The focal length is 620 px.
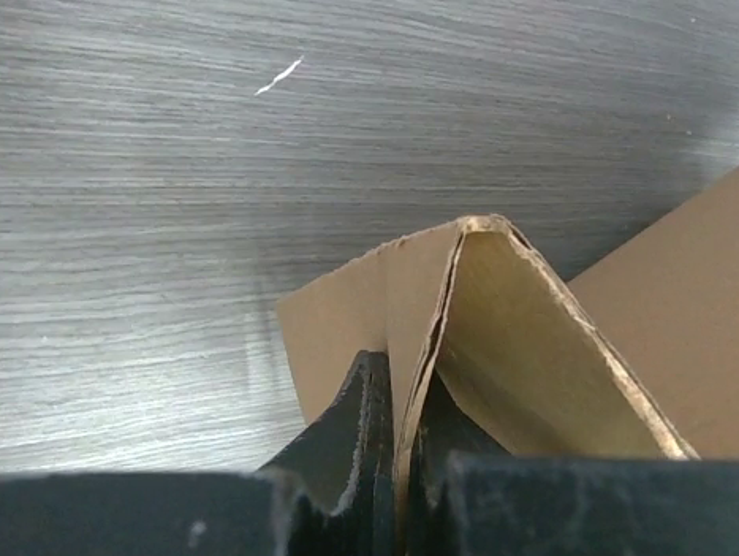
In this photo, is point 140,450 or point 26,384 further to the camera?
point 140,450

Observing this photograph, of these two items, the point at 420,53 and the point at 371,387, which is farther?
the point at 420,53

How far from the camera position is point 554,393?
0.399 feet

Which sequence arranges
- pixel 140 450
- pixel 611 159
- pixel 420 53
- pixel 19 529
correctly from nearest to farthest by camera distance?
pixel 19 529 → pixel 140 450 → pixel 420 53 → pixel 611 159

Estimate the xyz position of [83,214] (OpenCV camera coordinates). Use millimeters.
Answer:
(-103, -23, 231)

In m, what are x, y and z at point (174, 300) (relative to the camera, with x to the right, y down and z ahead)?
(-0.076, 0.009, 0.249)

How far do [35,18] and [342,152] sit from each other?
0.390ft

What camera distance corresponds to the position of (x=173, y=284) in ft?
0.81

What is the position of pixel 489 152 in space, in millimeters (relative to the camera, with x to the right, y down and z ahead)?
(59, -61, 304)

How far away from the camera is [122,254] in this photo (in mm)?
238

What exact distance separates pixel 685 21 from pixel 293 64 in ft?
0.80

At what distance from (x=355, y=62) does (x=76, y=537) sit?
25.7cm

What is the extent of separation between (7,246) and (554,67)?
0.843ft

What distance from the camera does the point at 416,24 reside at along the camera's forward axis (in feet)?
0.91

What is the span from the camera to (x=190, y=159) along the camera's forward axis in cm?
24.4

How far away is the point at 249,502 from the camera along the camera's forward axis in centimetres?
3.3

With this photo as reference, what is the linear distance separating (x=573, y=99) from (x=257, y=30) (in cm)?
16.8

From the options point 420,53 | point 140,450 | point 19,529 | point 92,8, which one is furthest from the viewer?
point 420,53

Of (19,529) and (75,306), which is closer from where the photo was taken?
(19,529)

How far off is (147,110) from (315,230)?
8.0cm

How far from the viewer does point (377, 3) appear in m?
0.27

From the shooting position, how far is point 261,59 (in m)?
0.25

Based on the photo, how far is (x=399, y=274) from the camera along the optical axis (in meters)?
0.13
